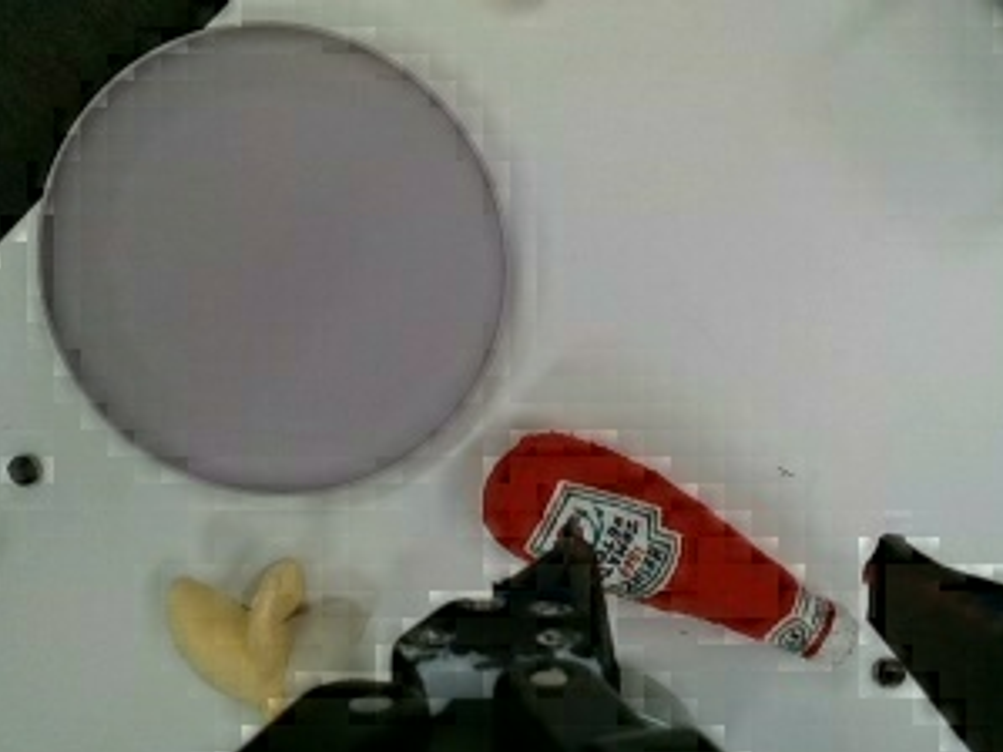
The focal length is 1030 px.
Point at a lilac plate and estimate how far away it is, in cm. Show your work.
Location: (273, 253)
Edge pixels: (41, 258), (504, 258)
Apparent size = 504 − 41 = 463 px
Actual size ≈ 23.5 cm
Depth = focal length × actual size ÷ apparent size = 1030 × 23.5 ÷ 463 = 52.3 cm
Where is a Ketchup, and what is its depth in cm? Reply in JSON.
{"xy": [659, 548], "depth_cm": 52.4}
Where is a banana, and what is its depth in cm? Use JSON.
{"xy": [239, 622], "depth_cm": 53.8}
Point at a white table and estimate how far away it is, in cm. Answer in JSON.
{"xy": [853, 253], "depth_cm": 55.8}
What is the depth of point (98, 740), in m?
0.55
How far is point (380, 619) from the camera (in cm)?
54.9
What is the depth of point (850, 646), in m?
0.55
